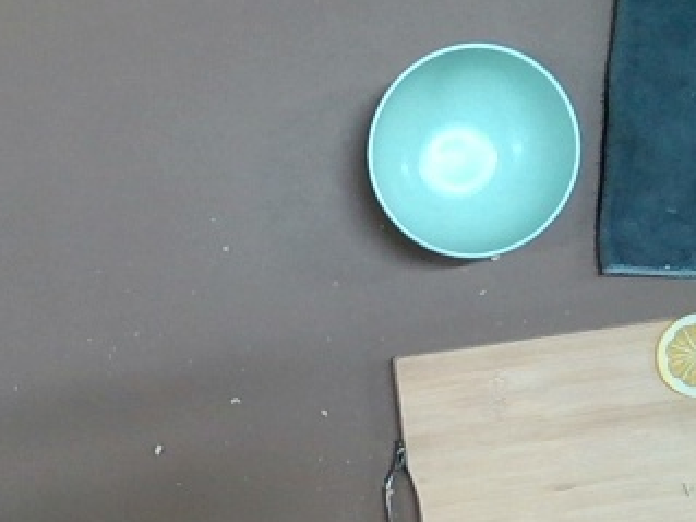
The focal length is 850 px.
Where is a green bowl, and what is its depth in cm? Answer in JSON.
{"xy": [474, 129], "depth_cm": 56.8}
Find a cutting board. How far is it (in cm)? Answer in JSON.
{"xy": [585, 494], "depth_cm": 59.0}
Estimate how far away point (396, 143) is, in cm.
56.1
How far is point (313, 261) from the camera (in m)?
0.591
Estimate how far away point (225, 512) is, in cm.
61.1
